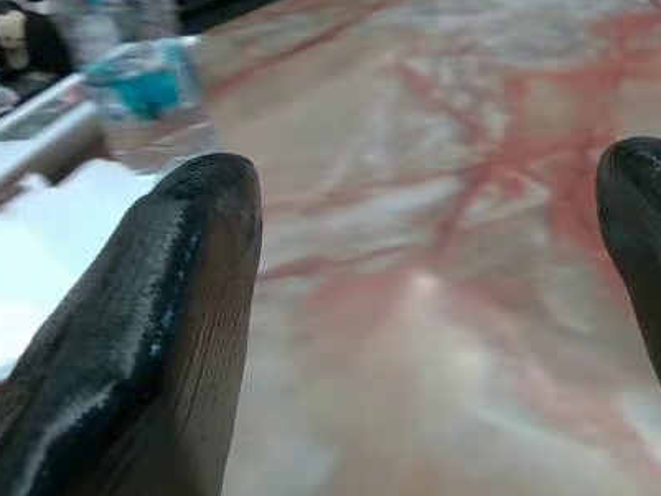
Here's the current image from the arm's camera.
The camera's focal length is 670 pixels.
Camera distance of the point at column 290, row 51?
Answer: 515 millimeters.
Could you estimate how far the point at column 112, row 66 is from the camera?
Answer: 312 millimeters.
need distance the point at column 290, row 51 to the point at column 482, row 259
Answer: 321 millimeters.
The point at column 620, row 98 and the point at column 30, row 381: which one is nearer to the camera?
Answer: The point at column 30, row 381.
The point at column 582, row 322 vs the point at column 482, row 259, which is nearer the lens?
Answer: The point at column 582, row 322.
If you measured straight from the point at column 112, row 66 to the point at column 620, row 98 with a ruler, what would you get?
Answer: 251 millimeters.
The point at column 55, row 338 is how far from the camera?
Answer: 62 millimeters.
